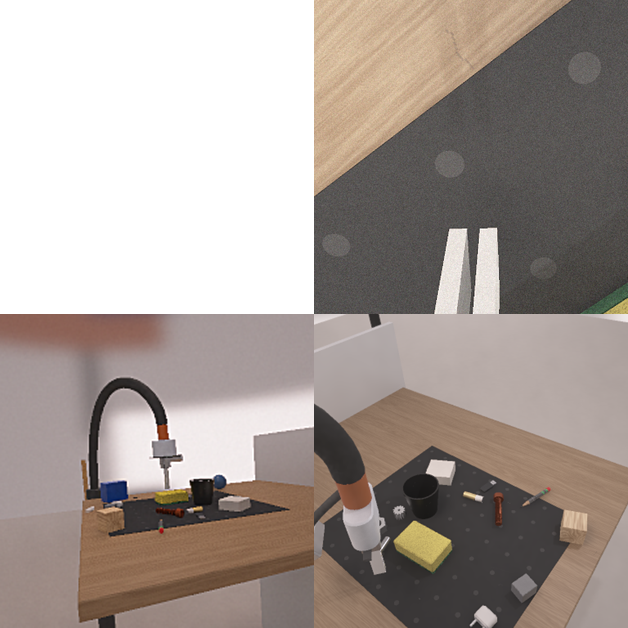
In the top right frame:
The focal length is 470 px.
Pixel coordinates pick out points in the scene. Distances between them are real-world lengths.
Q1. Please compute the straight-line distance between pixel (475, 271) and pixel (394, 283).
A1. roughly 1.2 inches

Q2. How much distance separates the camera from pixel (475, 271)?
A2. roughly 6.9 inches

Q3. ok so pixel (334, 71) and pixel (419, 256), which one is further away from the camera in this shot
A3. pixel (419, 256)

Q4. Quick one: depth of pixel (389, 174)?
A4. roughly 6.3 inches

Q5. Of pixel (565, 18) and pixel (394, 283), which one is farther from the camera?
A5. pixel (394, 283)

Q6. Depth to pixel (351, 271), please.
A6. roughly 7.0 inches

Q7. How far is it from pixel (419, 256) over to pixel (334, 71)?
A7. roughly 2.8 inches

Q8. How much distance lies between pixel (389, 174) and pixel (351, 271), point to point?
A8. roughly 1.7 inches

